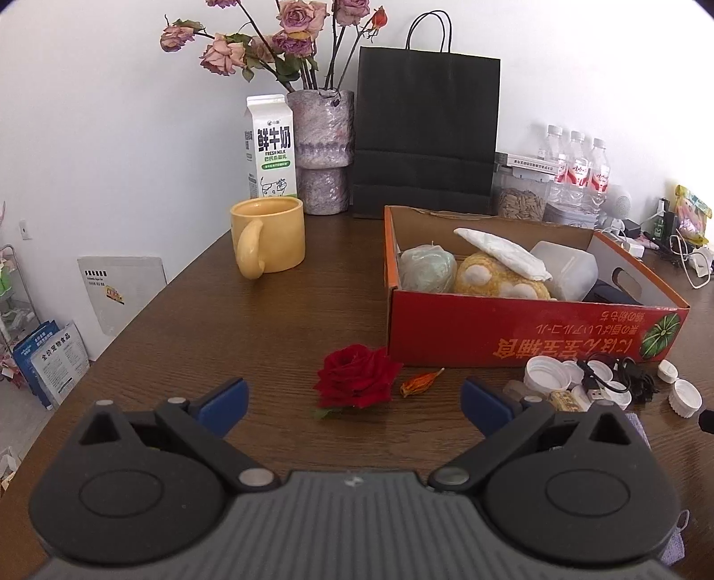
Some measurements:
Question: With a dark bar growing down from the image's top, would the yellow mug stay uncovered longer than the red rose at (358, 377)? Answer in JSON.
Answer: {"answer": "no"}

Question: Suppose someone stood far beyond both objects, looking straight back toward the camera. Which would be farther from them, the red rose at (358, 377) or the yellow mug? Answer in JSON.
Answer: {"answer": "the red rose"}

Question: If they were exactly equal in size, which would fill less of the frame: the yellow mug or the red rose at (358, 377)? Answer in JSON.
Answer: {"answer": "the yellow mug"}

